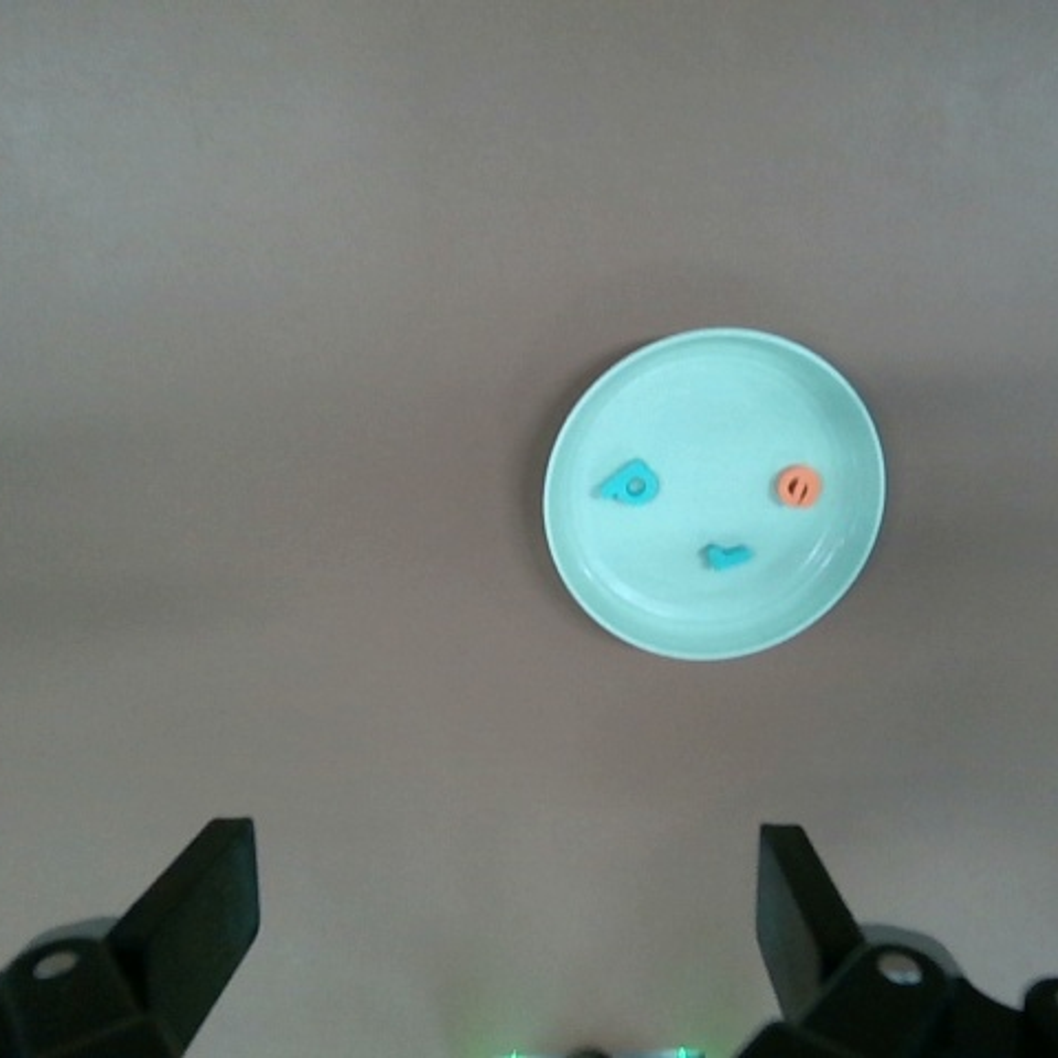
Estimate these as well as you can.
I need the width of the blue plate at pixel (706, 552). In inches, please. 7.7 inches
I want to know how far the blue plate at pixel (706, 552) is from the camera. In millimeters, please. 526 millimeters
